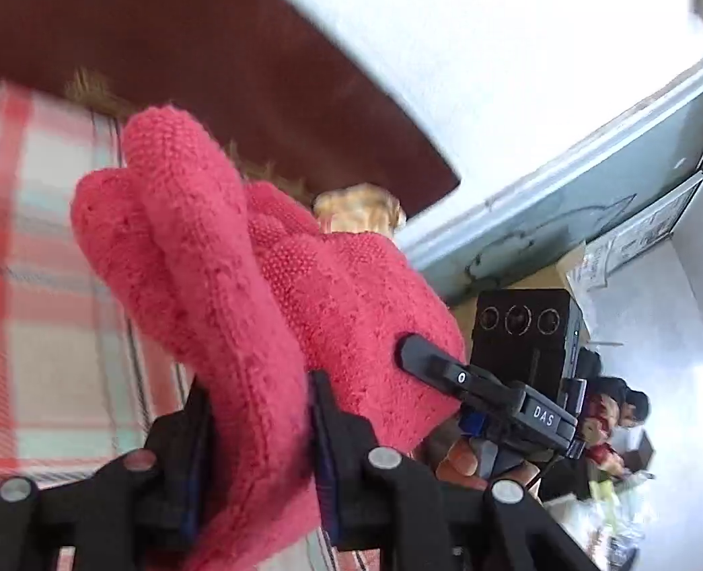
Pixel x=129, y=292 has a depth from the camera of 10.1 centimeters.
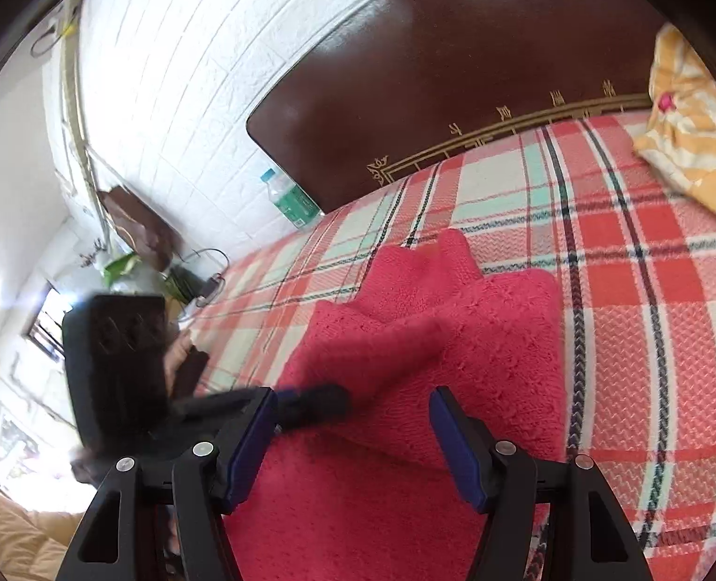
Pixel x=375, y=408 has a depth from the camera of 14.5 centimeters.
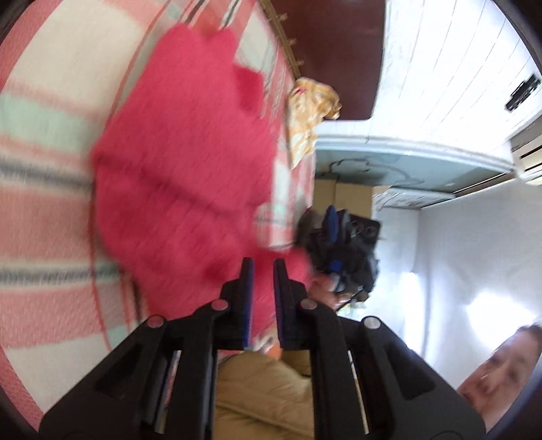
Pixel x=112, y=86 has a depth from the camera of 6.4 centimeters.
